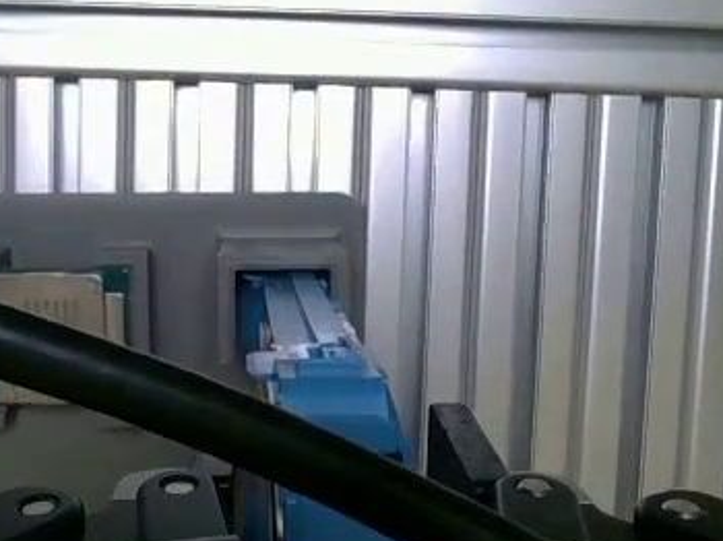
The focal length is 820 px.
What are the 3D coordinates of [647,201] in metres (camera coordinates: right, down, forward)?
(0.100, -0.025, 0.295)

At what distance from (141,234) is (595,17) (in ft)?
0.56

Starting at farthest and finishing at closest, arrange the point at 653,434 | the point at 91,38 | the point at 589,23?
the point at 653,434, the point at 589,23, the point at 91,38

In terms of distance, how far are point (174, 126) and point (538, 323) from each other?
0.14 meters

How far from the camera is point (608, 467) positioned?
30.5 cm

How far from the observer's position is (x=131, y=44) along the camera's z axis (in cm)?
26.1

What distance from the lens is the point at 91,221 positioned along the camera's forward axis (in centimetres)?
25.9

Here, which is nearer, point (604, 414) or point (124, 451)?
point (124, 451)

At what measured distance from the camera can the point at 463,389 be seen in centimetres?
29.3

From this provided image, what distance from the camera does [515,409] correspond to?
0.30 metres

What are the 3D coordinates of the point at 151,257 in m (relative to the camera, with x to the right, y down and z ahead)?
(-0.069, -0.004, 0.262)

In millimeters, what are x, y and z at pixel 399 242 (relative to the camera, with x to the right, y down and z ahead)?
(13, -10, 282)

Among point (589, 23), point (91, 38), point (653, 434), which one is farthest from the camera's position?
point (653, 434)

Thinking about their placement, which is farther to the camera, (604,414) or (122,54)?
(604,414)

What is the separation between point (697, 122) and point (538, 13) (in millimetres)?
69

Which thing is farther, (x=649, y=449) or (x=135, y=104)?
(x=649, y=449)

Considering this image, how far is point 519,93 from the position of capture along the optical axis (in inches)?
11.13

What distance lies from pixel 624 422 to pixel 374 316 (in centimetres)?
9.8

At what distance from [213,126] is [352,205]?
5.4 cm

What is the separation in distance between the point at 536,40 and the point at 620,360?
0.382ft

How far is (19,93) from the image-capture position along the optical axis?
258 millimetres

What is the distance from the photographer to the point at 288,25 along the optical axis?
0.882 ft

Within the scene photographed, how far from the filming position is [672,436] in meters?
0.31
